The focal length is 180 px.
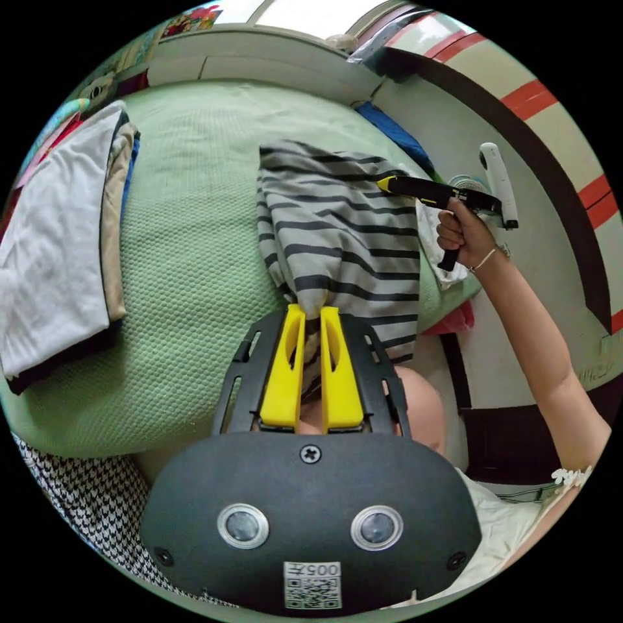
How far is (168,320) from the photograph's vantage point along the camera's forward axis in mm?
145

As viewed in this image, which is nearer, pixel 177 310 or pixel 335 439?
pixel 335 439

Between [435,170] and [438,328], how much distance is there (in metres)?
0.924

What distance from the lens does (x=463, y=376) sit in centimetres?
95.9

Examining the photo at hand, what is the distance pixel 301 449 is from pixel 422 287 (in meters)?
0.345

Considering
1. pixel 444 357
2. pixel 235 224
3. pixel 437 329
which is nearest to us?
pixel 235 224

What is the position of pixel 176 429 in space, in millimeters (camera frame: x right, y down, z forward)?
(-146, 120, 134)

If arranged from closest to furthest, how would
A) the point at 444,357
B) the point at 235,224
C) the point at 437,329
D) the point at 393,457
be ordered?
1. the point at 393,457
2. the point at 235,224
3. the point at 437,329
4. the point at 444,357

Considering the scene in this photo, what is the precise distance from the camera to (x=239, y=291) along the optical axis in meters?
0.177

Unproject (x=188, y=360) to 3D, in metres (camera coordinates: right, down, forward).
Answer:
(-0.123, 0.044, 0.147)

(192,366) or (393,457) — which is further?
(192,366)

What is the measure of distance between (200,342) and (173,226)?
0.449 ft

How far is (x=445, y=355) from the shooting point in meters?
1.056

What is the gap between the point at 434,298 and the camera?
0.329 metres

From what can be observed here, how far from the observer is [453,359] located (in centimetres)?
100.7

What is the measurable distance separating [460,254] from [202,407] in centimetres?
38.6

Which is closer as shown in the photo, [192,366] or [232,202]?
[192,366]

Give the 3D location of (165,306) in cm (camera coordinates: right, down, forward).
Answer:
(-14.9, -0.8, 14.4)

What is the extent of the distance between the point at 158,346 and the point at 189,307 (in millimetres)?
51

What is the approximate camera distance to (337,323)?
0.106 metres

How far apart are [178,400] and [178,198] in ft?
0.771

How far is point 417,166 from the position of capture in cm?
65.1

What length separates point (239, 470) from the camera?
0.131ft
